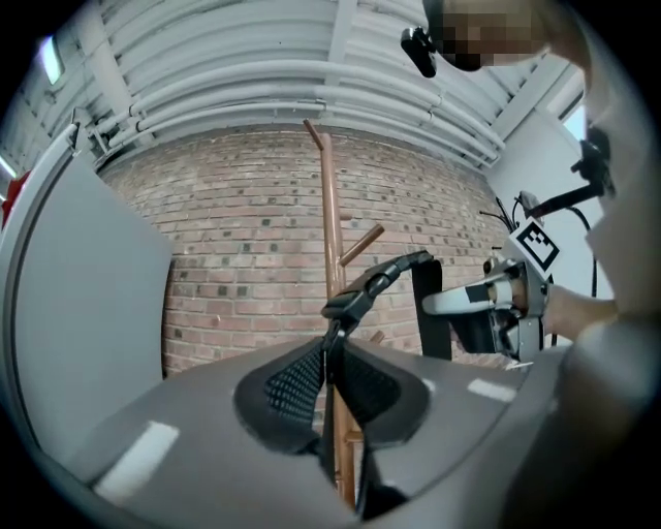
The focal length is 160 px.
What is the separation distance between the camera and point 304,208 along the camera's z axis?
0.67 metres

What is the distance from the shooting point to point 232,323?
488 millimetres

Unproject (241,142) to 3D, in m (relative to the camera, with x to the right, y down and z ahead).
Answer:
(-0.580, -0.799, 0.774)

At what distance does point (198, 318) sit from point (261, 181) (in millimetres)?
679

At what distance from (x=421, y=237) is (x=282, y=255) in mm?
682

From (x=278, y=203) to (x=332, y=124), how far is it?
876mm

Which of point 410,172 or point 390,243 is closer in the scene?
point 390,243

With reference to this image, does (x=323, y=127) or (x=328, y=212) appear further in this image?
(x=323, y=127)

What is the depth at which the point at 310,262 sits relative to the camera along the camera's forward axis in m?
0.60

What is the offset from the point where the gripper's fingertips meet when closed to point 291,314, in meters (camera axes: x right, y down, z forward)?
(-0.146, 0.127, 0.424)

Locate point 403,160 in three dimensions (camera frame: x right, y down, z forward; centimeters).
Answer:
(52.2, -74.3, 93.0)

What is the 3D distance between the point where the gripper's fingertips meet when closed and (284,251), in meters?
0.53

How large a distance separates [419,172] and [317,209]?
842 mm

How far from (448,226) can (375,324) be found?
0.75 m

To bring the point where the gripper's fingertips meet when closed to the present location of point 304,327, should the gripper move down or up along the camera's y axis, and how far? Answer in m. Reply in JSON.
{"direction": "down", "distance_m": 0.170}

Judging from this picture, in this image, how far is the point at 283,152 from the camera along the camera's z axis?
778 mm

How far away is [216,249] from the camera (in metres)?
0.56

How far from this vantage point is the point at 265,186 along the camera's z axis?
682 millimetres

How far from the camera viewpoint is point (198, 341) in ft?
1.45

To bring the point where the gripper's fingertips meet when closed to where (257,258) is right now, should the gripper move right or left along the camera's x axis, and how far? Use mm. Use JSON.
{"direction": "left", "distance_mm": 291}

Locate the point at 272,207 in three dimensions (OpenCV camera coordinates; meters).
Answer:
(-0.261, -0.258, 0.651)

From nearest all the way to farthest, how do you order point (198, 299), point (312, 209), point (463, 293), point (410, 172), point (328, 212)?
point (463, 293) → point (328, 212) → point (198, 299) → point (312, 209) → point (410, 172)

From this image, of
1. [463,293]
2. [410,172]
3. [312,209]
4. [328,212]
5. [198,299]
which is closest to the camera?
[463,293]

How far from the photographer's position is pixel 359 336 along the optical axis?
54.2 centimetres

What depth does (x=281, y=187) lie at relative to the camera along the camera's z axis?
69.2 cm

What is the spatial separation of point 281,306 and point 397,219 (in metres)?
0.67

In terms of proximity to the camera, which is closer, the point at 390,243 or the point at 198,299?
the point at 198,299
